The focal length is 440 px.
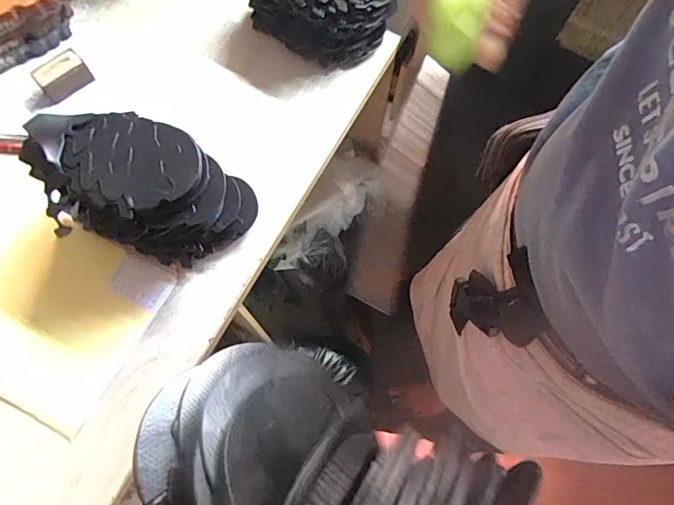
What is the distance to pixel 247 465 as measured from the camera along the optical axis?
19.0 cm

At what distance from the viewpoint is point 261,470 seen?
0.190 metres

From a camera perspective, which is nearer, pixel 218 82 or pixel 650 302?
pixel 650 302

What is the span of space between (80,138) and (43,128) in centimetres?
3.5

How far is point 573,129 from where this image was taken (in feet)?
0.967

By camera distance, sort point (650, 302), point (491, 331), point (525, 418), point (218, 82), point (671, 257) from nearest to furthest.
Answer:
point (671, 257)
point (650, 302)
point (491, 331)
point (525, 418)
point (218, 82)

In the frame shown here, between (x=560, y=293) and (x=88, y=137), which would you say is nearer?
(x=560, y=293)

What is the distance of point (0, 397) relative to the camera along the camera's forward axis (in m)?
0.484

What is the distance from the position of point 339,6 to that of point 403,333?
36.43 inches

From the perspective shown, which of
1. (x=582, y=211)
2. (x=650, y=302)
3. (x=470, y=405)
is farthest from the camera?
(x=470, y=405)

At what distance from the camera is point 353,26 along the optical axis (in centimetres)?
57.2

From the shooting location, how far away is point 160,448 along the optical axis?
0.671 ft

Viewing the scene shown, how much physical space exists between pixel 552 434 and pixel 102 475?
0.460 meters

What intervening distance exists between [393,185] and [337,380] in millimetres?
521

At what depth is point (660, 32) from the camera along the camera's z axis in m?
0.237

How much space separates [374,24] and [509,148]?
0.272 metres

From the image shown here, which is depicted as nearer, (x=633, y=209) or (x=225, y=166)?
(x=633, y=209)

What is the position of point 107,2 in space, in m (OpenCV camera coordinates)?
(-0.357, -0.387, 0.681)

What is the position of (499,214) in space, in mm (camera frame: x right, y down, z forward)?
(154, -36, 424)

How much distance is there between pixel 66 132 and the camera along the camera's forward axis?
0.429m

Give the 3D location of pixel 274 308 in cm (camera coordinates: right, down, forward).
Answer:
(-16.7, 14.9, 117.4)

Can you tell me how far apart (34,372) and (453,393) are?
54.4 centimetres

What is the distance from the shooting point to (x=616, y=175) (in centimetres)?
26.4
